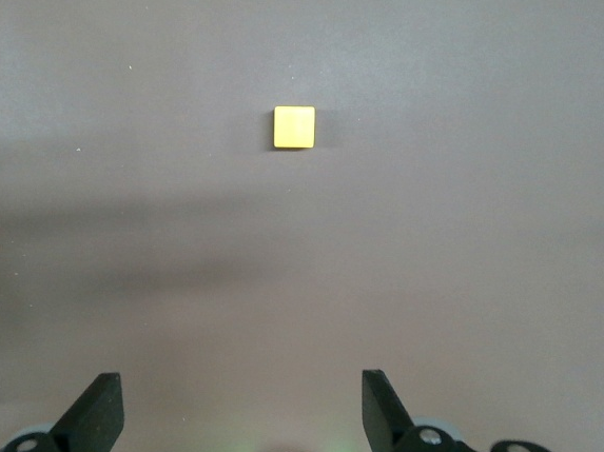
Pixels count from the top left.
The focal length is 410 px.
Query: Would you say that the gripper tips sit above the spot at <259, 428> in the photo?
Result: yes
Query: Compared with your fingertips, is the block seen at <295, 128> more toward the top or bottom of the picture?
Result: top
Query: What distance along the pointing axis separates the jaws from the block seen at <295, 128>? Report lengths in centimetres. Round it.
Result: approximately 37 cm
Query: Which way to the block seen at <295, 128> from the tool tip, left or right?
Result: right
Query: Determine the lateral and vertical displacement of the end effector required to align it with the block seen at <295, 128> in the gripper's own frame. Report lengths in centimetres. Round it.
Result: 5 cm to the right / 15 cm up
